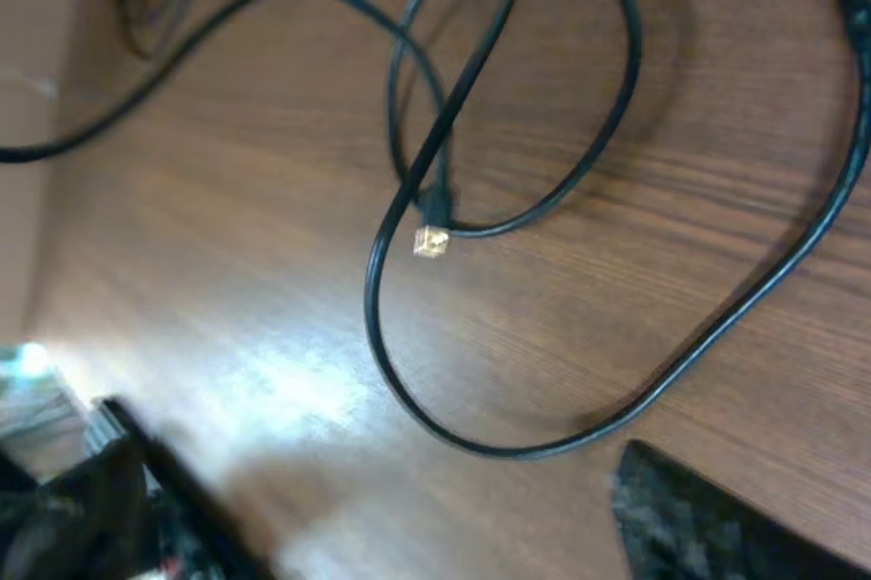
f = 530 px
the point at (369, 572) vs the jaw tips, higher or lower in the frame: Lower
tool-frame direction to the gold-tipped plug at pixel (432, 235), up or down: Down
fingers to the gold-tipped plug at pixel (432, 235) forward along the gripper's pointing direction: 23.1 cm
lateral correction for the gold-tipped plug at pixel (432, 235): Right
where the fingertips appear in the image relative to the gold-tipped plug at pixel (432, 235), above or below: Below
